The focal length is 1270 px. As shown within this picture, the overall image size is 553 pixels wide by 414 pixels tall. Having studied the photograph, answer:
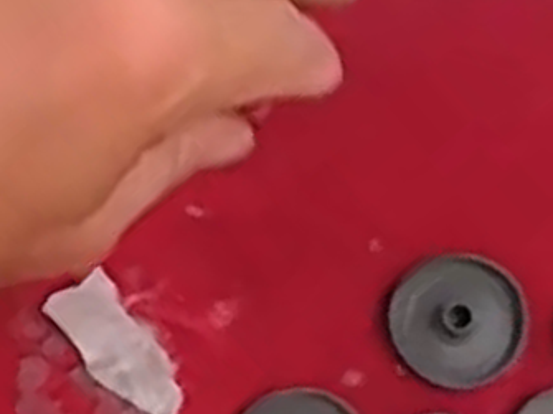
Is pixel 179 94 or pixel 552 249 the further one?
pixel 552 249

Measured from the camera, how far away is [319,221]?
1.079 feet

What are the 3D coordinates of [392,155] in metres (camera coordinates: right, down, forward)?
(0.030, -0.013, 0.332)

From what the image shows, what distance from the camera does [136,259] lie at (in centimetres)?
32.5

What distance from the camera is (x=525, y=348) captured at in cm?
31.0

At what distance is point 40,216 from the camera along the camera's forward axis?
227mm

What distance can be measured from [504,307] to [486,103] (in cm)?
5.7

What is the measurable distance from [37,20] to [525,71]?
0.513 feet

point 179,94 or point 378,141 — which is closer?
point 179,94

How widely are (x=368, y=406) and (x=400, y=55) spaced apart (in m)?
0.095

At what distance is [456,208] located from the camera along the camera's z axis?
1.070 ft

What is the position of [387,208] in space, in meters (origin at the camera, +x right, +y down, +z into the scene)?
(0.029, 0.000, 0.328)

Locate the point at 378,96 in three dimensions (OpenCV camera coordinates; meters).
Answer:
(0.027, -0.029, 0.336)

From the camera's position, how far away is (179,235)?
32.8 cm

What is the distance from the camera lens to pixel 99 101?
22.3cm

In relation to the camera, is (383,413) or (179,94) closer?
(179,94)

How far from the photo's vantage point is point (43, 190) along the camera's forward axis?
0.225 meters

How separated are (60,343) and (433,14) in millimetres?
132

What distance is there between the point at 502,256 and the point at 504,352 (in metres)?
0.025

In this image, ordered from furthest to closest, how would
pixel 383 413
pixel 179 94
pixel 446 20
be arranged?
pixel 446 20 → pixel 383 413 → pixel 179 94

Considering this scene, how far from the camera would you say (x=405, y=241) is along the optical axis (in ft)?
1.066

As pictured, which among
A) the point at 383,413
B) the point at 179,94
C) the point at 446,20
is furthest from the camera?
the point at 446,20
